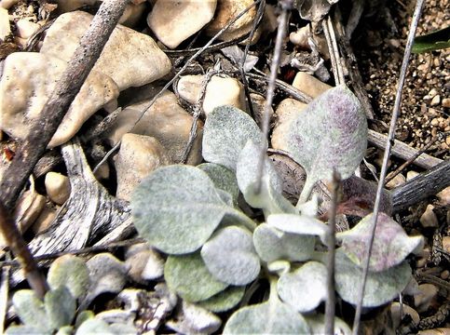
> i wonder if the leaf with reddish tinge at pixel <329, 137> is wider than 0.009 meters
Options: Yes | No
Yes
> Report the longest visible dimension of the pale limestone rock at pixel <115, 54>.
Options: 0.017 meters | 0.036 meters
0.036 meters
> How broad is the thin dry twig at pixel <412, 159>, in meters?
0.001 meters
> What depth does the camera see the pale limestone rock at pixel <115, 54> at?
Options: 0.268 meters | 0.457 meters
0.268 meters
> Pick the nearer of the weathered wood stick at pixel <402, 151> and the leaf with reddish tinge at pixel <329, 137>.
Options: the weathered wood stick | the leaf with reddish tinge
the leaf with reddish tinge
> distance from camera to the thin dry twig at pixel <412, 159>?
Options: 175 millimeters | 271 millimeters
271 millimeters
